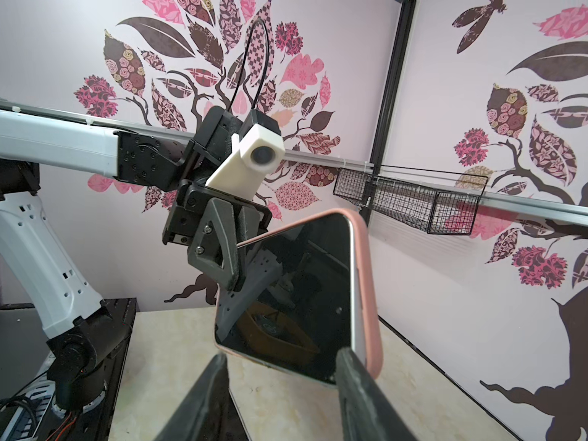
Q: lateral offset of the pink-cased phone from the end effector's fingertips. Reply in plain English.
3.2 cm to the right, more or less.

